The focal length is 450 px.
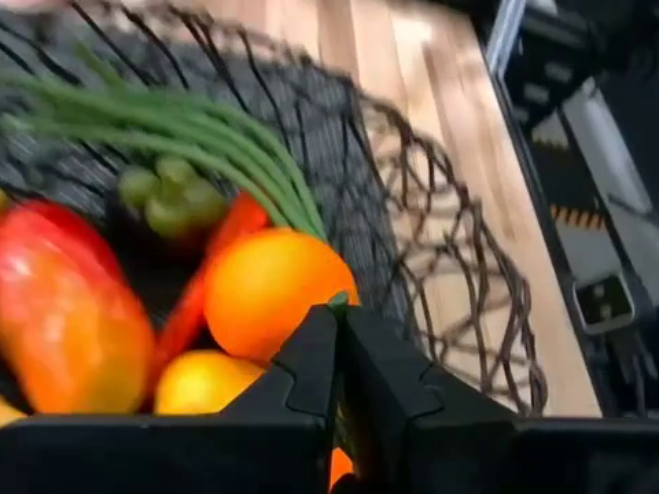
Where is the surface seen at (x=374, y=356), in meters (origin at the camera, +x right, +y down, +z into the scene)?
(0.008, 0.019, 0.077)

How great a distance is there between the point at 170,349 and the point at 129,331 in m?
0.037

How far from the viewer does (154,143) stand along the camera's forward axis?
0.229m

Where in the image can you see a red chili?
[223, 247]

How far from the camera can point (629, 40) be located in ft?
2.144

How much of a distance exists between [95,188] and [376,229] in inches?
6.87

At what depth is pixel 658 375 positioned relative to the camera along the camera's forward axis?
370 mm

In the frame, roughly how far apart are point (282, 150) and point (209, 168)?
48mm

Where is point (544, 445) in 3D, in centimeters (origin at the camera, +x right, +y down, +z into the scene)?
(1.7, 1.5, 3.5)

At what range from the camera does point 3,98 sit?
0.205 m

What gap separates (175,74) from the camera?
24.3 centimetres

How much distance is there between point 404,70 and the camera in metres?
0.484

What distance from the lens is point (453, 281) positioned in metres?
0.353

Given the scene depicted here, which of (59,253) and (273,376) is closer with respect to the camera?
(273,376)

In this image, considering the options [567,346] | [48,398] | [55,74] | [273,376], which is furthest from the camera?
[567,346]

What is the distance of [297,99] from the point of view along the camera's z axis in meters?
0.272

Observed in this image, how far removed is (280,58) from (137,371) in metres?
0.188

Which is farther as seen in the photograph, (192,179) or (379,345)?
(192,179)
